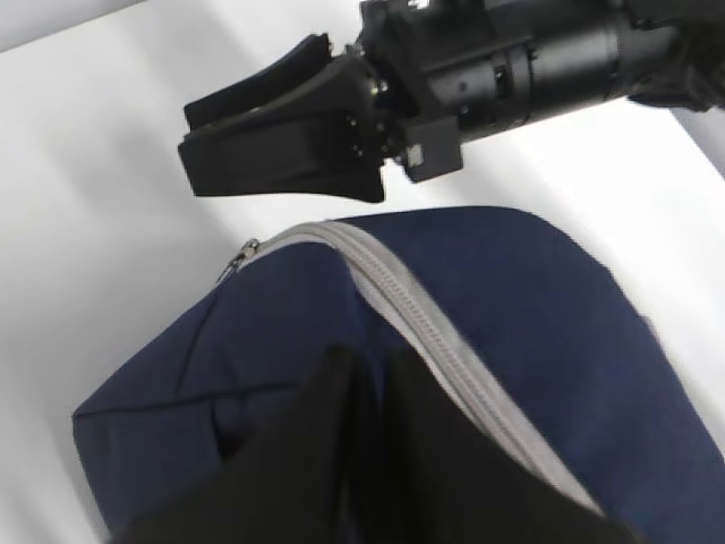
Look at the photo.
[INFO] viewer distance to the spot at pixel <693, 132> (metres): 0.640
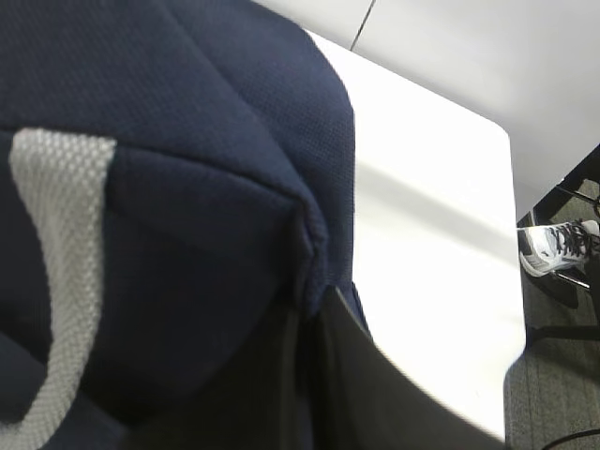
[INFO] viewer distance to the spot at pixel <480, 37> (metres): 0.653
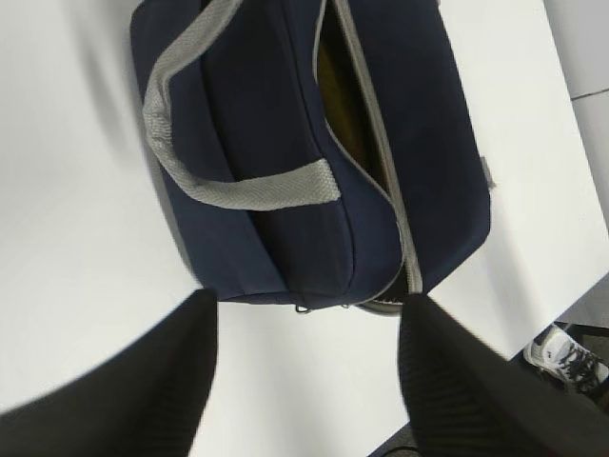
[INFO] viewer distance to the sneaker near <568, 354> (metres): 1.049
